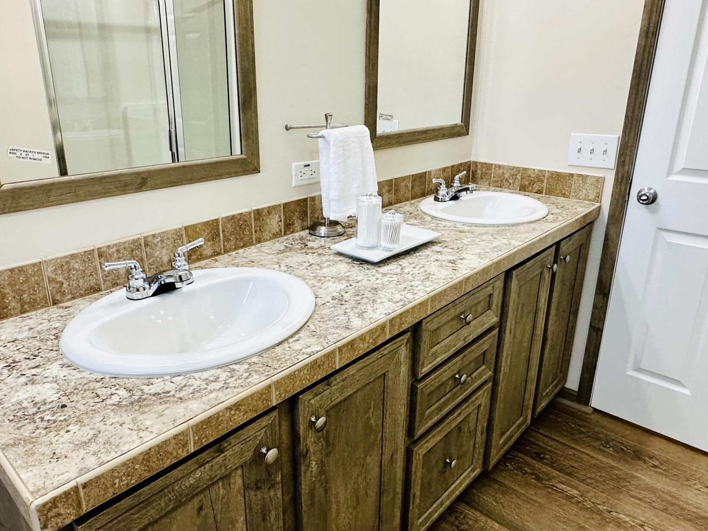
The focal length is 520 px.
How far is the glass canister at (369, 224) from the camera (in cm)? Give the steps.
Edge pixels: (369, 194), (368, 248)
Physical span ≈ 15.1 cm
Span in the image = √((369 - 368)² + (248 - 194)²) = 54 px
Depth = focal length · physical span / span in the image = 520 · 15.1 / 54 = 145.4 cm
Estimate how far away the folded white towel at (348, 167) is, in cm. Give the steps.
Edge pixels: (336, 128), (343, 221)
Physical span ≈ 28.2 cm
Span in the image = √((343 - 336)² + (221 - 128)²) = 93 px
Depth = focal length · physical span / span in the image = 520 · 28.2 / 93 = 157.7 cm
